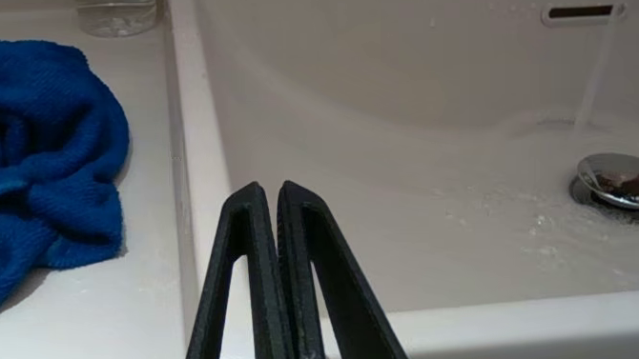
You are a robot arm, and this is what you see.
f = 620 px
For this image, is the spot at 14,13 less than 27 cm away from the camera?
No.
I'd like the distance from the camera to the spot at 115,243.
The spot at 115,243 sits about 25.4 cm away.
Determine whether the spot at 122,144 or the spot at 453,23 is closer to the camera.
The spot at 122,144, I think.
